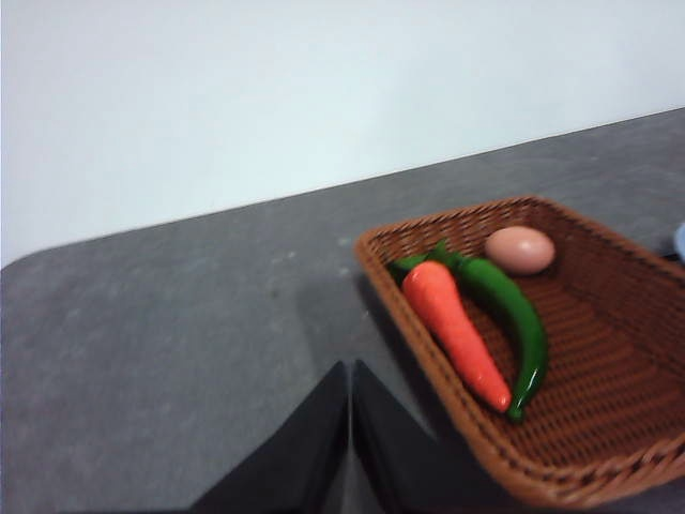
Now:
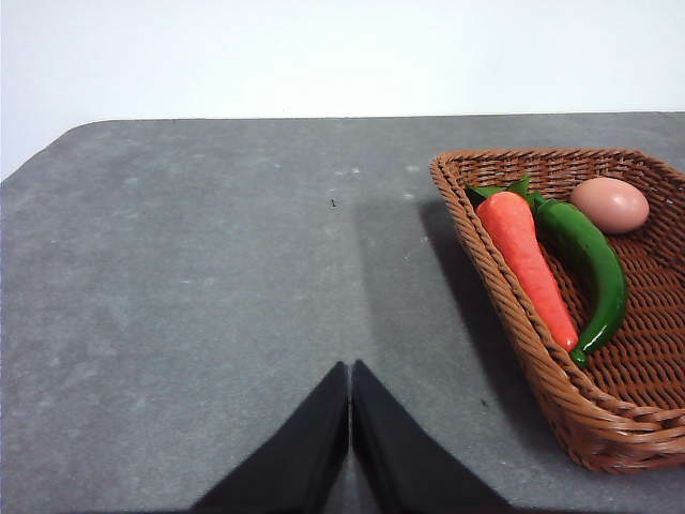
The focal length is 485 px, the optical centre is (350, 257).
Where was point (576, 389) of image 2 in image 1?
[505, 463]
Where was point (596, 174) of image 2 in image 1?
[503, 222]
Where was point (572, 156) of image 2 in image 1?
[478, 212]
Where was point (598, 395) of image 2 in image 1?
[525, 465]
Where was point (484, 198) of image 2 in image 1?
[407, 273]
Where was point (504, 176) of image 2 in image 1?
[424, 241]
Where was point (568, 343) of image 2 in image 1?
[503, 401]
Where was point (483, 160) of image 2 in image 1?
[401, 231]
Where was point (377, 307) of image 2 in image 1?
hidden
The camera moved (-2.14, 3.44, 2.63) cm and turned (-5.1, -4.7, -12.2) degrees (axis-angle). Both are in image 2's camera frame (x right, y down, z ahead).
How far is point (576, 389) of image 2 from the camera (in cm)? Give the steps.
In image 1: (505, 463)
Lens distortion: small
With the camera's turn undone = (505, 463) rotated by (5.1, 4.7, 12.2) degrees = (501, 450)
Parallax in x = 501 - 576 = -75 px
Pixels from centre = 501 - 350 = 151 px
Depth = (focal length * move right - pixels from centre * move ahead) / parallax = (485 * (-2.14) - 151 * 2.63) / (-75) = (-1037.9 - 397.13) / (-75) = -1435.03 / (-75) = 19.1 cm
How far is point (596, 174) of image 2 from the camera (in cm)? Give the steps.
In image 1: (503, 222)
Lens distortion: small
With the camera's turn undone = (503, 222) rotated by (5.1, 4.7, 12.2) degrees = (558, 216)
Parallax in y = 216 - 174 = 42 px
Pixels from centre = 216 - 257 = -41 px
Depth = (focal length * move down - pixels from centre * move ahead) / parallax = (485 * 3.44 - (-41) * 2.63) / 42 = (1668.4 - (-107.83)) / 42 = 1776.23 / 42 = 42.3 cm
